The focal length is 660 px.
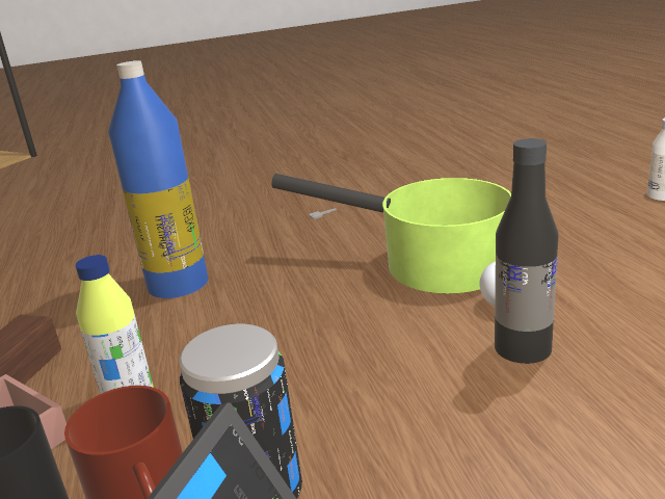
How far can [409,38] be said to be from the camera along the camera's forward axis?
2764 mm

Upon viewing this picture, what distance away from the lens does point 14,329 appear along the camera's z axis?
76.9 cm

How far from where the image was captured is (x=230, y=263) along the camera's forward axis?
985 mm

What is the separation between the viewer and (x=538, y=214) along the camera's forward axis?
0.64 m

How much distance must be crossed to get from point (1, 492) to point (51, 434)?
0.446 ft

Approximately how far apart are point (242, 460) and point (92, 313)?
13.21 inches

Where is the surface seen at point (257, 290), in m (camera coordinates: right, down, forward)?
(-0.104, 0.056, 0.901)

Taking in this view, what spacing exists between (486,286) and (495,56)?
1.65 metres

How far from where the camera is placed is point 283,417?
0.51m

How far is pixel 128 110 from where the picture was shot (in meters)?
0.81

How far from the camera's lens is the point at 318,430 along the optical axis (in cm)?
63.4

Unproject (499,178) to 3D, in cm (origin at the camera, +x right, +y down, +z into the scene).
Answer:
(30.1, -12.9, 119.8)

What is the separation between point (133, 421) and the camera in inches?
22.07

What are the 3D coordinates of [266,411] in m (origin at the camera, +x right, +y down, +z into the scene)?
(-0.050, 0.122, 0.494)

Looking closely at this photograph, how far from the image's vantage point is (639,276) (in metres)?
0.84

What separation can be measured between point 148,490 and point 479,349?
1.308 ft
